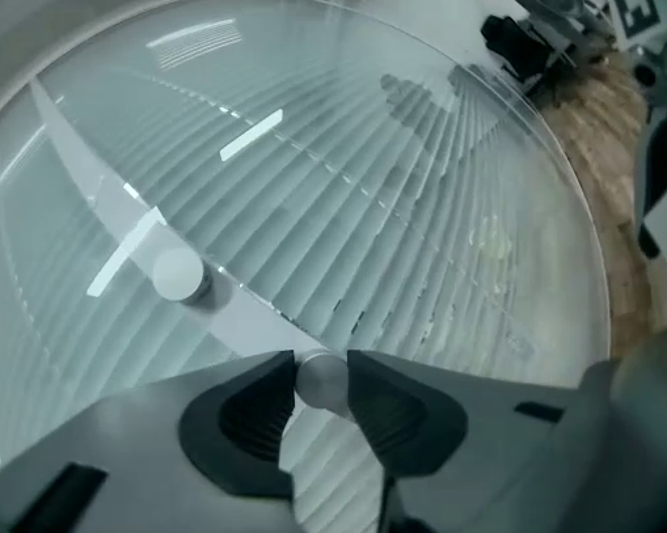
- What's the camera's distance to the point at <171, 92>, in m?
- Approx. 0.159m.
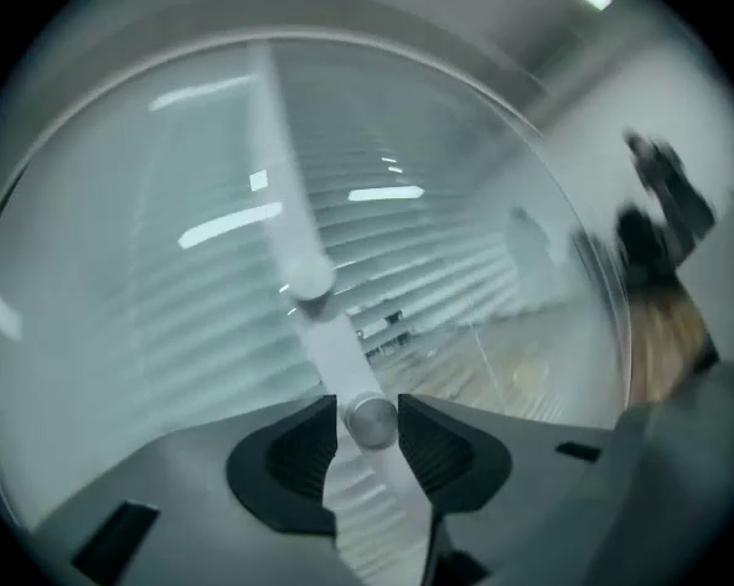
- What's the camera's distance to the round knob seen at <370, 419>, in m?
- Approx. 0.093m.
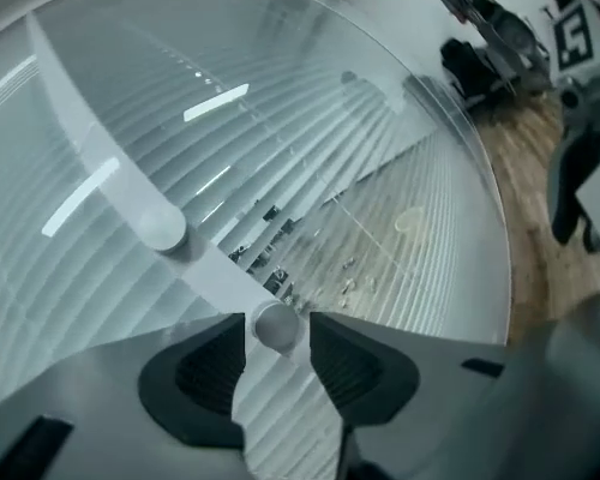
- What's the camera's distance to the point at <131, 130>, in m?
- Approx. 0.123m.
